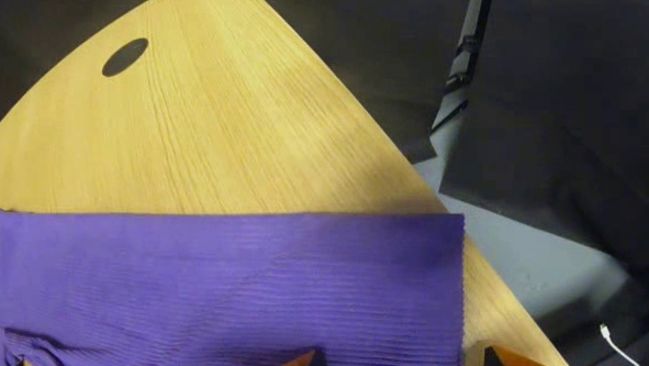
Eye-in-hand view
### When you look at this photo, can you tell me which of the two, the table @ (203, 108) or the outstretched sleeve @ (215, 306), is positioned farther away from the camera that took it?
table

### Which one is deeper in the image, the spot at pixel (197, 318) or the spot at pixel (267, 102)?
spot at pixel (267, 102)

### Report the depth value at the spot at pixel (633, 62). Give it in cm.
32

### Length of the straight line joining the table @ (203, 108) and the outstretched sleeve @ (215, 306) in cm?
13

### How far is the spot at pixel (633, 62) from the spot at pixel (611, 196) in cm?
34

